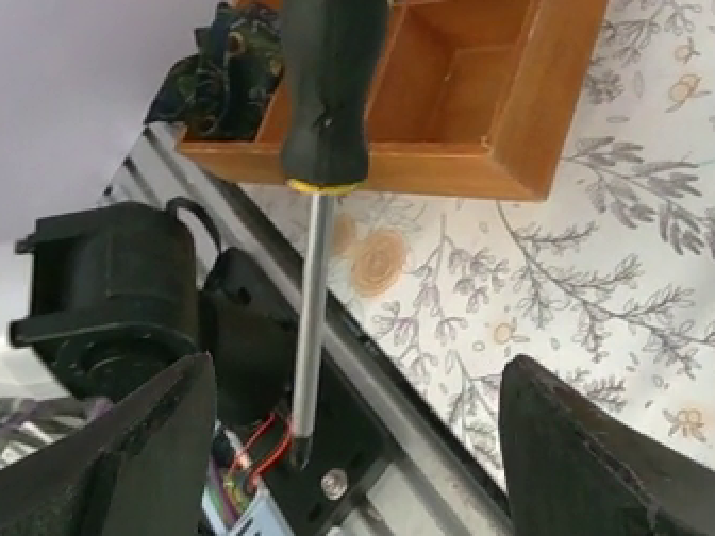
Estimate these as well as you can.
Question: So how far is the spot at (624, 30) from the spot at (358, 237)?
[A] 17.5 cm
[B] 32.5 cm
Answer: A

Question: Along the optical axis, what's the offset from the spot at (624, 30) to the spot at (358, 237)?
[A] 34.4 cm
[B] 7.2 cm
[C] 15.8 cm
Answer: B

Question: Please determine how far apart the spot at (613, 500) and the spot at (616, 54) are.
[A] 72.0 cm
[B] 35.1 cm
Answer: B

Question: Depth to the spot at (616, 54), please.
[A] 82.7 cm
[B] 172.4 cm
[C] 19.0 cm
[D] 39.7 cm
Answer: D

Question: Of the spot at (613, 500) and the spot at (362, 377), which is a longer way from the camera?
[A] the spot at (362, 377)
[B] the spot at (613, 500)
Answer: A

Question: What's the depth of the spot at (252, 362) in this frame?
[A] 42.4 cm
[B] 28.5 cm
[C] 19.2 cm
[D] 63.1 cm
Answer: A

Question: In this picture, how far from the camera is the spot at (388, 488)?
[A] 39.4 cm
[B] 115.6 cm
[C] 67.5 cm
[D] 23.0 cm
Answer: A

